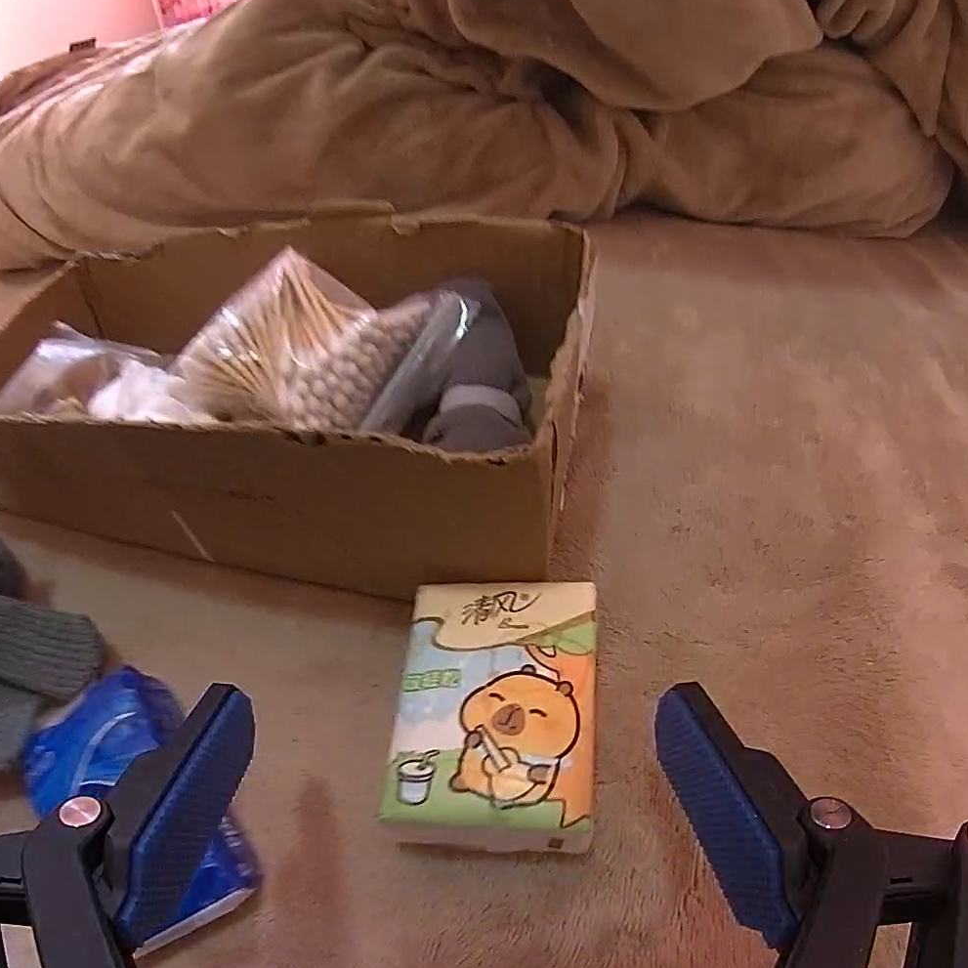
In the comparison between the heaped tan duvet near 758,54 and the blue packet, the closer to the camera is the blue packet.
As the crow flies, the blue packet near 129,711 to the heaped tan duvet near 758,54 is 0.411 m.
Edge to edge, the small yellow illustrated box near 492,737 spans 0.044 m.
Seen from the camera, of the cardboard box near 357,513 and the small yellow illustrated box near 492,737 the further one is the cardboard box.
